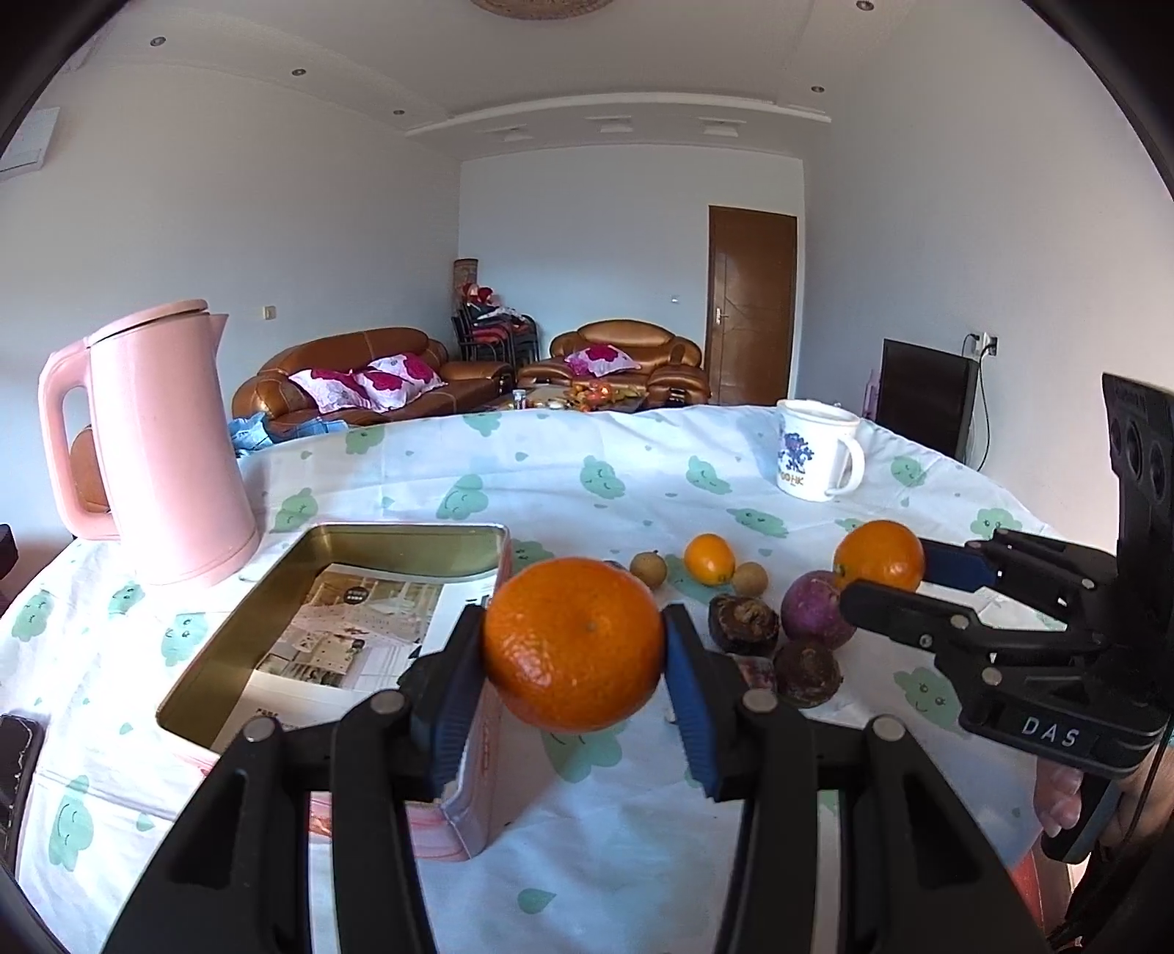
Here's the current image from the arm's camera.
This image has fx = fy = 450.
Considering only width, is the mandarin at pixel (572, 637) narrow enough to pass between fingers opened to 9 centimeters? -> Yep.
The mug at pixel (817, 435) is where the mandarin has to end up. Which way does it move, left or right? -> Right.
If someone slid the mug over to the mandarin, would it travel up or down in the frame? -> Down.
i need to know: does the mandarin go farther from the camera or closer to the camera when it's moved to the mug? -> Farther.
